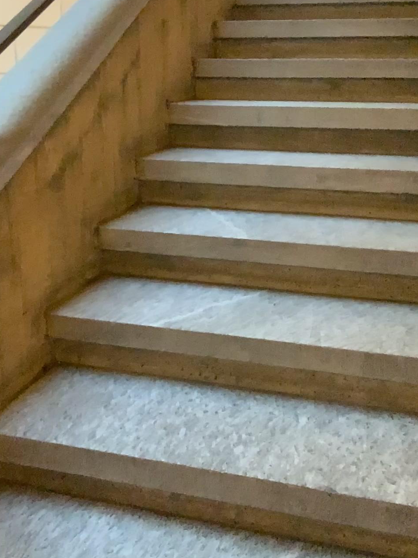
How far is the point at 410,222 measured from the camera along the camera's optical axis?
2009 mm

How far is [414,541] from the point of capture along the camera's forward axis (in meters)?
1.31

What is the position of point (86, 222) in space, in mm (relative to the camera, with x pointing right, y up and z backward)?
(-345, 158, -1956)

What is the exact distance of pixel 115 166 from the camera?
2125 mm

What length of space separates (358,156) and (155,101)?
726 millimetres

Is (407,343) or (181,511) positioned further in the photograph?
(407,343)

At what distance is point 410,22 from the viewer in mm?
2968

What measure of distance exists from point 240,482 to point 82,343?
1.96 feet

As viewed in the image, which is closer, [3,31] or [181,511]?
[181,511]

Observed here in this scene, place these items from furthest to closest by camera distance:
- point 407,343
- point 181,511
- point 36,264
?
point 36,264, point 407,343, point 181,511

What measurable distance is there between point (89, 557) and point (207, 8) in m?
2.29

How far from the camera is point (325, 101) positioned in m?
2.55

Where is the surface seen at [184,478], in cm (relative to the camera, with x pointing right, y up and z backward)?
(-5, -39, -139)

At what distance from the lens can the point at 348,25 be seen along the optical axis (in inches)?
117

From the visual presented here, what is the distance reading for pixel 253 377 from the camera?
1.65 m

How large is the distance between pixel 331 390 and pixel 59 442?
24.3 inches

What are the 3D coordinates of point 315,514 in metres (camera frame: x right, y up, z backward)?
(0.20, -0.45, -1.35)

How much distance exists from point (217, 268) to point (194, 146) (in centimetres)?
66

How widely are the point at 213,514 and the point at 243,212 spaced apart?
3.23 feet

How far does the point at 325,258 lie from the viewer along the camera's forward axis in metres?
1.86

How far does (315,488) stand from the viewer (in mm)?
1321

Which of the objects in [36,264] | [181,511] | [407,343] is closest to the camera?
[181,511]
